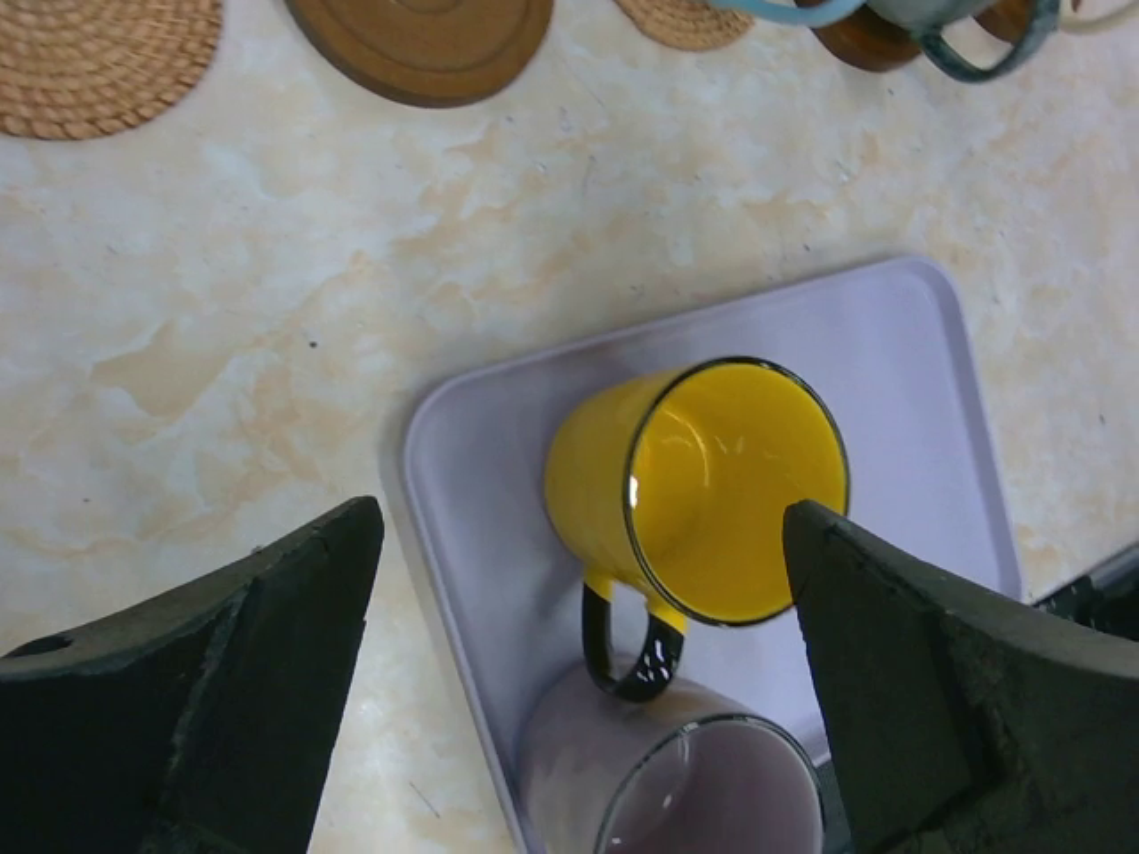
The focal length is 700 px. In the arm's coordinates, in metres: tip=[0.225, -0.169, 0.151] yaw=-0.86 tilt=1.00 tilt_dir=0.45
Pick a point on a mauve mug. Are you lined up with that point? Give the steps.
Mauve mug: pixel (682, 773)
Spot straight below the gripper: (459, 503)
Offset right in the image ≈ 0.095 m
Offset up in the image ≈ -0.116 m
Image right, in the arm's axes = (cos(yaw), sin(yaw)) = (cos(-0.86), sin(-0.86)) = (0.652, -0.758)
Image up, in the arm's axes = (-sin(yaw), cos(yaw)) = (0.758, 0.652)
Move = offset right × image right + offset up × image up = 0.095 × (0.652, -0.758) + (-0.116) × (0.758, 0.652) = (-0.026, -0.148) m
New position = tip + move = (0.225, -0.169) + (-0.026, -0.148) = (0.199, -0.317) m
Length of the move = √((-0.026)² + (-0.148)²) = 0.150 m
Lined up (within 0.02 m)? 0.150 ≥ 0.02, so no
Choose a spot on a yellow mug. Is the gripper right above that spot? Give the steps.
Yellow mug: pixel (678, 470)
Spot straight below the gripper: (459, 503)
Offset right in the image ≈ 0.095 m
Offset up in the image ≈ 0.013 m
Image right, in the arm's axes = (cos(yaw), sin(yaw)) = (cos(-0.86), sin(-0.86)) = (0.652, -0.758)
Image up, in the arm's axes = (-sin(yaw), cos(yaw)) = (0.758, 0.652)
Move = offset right × image right + offset up × image up = 0.095 × (0.652, -0.758) + 0.013 × (0.758, 0.652) = (0.072, -0.064) m
New position = tip + move = (0.225, -0.169) + (0.072, -0.064) = (0.297, -0.233) m
Length of the move = √(0.072² + (-0.064)²) = 0.096 m
Lined up (within 0.02 m)? 0.096 ≥ 0.02, so no
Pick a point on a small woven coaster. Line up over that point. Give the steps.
Small woven coaster: pixel (686, 25)
Spot straight below the gripper: (459, 503)
Offset right in the image ≈ 0.101 m
Offset up in the image ≈ 0.218 m
Image right, in the arm's axes = (cos(yaw), sin(yaw)) = (cos(-0.86), sin(-0.86)) = (0.652, -0.758)
Image up, in the arm's axes = (-sin(yaw), cos(yaw)) = (0.758, 0.652)
Move = offset right × image right + offset up × image up = 0.101 × (0.652, -0.758) + 0.218 × (0.758, 0.652) = (0.231, 0.066) m
New position = tip + move = (0.225, -0.169) + (0.231, 0.066) = (0.456, -0.103) m
Length of the move = √(0.231² + 0.066²) = 0.240 m
Lined up before the move (within 0.02 m)? 0.240 ≥ 0.02, so no
